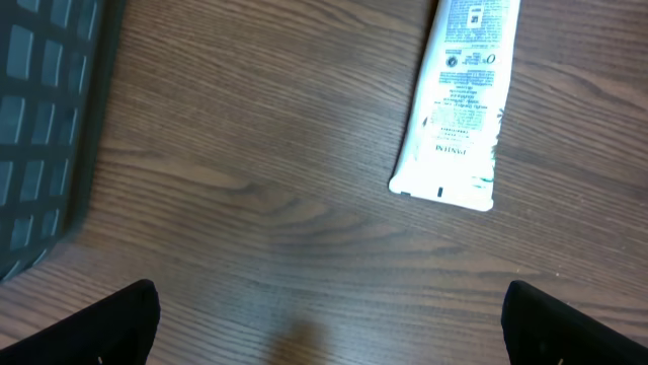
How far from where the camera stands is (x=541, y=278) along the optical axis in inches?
10.66

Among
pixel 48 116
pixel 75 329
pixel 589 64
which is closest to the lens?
pixel 75 329

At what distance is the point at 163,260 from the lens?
0.913 feet

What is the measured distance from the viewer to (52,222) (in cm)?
23.8

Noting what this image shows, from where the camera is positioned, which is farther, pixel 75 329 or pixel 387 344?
pixel 387 344

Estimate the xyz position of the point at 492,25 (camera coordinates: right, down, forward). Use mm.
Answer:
(112, -106, 218)

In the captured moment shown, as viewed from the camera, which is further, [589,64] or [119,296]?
[589,64]

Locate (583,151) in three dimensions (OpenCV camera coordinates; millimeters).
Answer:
(208, -26, 262)

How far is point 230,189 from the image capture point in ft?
0.893

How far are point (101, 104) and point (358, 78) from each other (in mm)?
210

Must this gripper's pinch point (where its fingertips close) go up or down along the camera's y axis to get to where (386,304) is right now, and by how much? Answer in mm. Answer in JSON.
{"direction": "down", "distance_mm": 68}

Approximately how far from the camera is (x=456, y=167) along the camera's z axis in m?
0.235

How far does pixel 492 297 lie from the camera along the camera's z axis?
273 millimetres

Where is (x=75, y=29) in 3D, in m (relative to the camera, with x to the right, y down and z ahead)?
(-0.165, -0.101, 0.214)

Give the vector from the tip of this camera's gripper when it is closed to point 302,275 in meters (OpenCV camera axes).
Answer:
(-0.019, 0.043, 0.180)

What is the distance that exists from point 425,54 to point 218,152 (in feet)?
0.595

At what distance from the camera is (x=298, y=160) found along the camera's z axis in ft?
0.882

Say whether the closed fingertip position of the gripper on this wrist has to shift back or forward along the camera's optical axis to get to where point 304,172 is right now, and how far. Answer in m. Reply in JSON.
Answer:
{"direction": "forward", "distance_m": 0.174}

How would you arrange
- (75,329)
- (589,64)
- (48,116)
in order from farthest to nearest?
(589,64) → (48,116) → (75,329)

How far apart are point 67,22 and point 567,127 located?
0.365 m

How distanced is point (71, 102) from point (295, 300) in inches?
8.76

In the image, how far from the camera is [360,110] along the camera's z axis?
265mm

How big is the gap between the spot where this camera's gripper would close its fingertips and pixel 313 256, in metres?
0.181

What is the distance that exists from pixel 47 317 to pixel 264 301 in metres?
0.194

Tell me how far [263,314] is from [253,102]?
177 millimetres

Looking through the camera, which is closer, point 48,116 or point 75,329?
point 75,329

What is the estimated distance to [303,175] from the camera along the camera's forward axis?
270 mm
